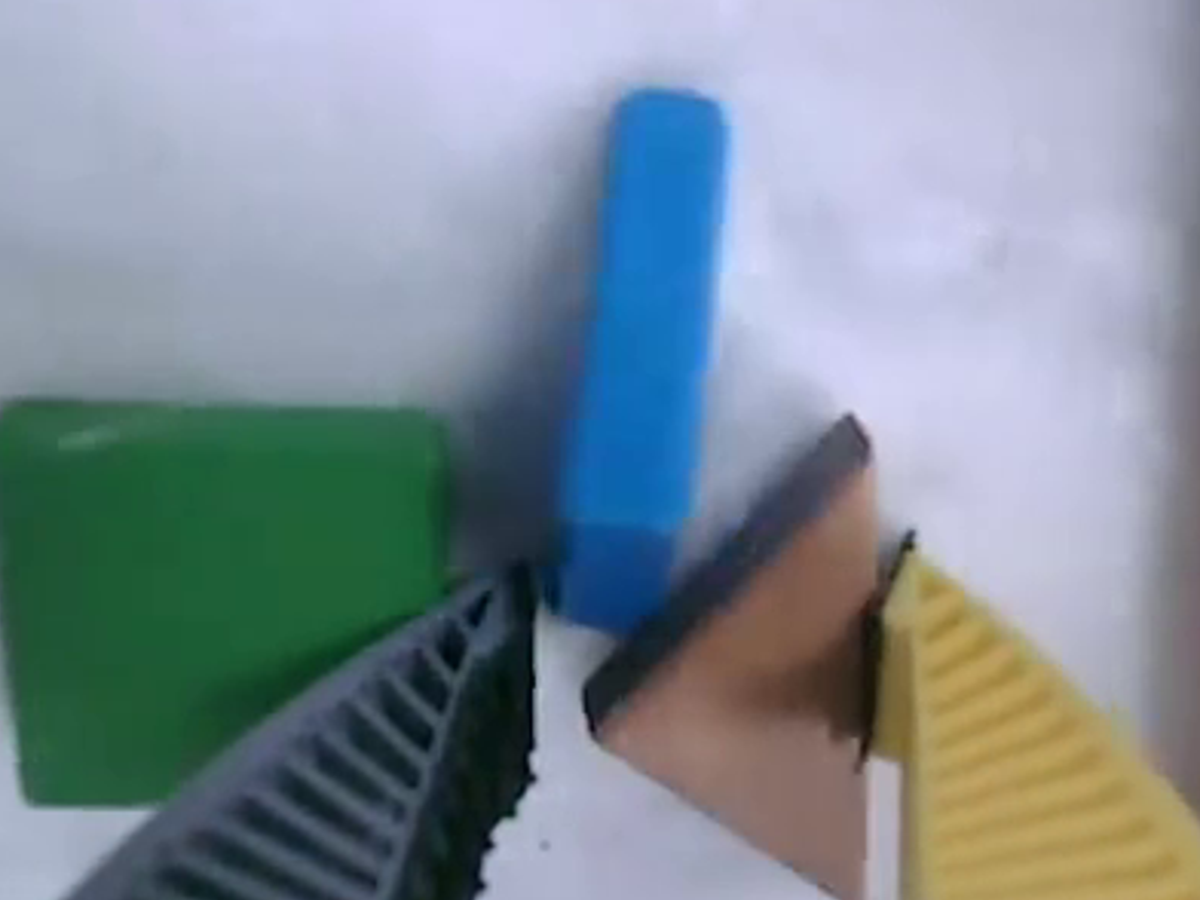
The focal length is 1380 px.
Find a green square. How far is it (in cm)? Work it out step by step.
Position in the image: (197, 555)
Endpoints: (1, 603), (427, 603)
Span in the image = 427 − 1 = 426 px
Real span ≈ 3.4 cm
Depth = focal length × real span / span in the image = 1380 × 3.4 / 426 = 11.0 cm
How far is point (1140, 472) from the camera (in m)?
0.118
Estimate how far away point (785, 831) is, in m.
0.114
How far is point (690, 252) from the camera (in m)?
0.103
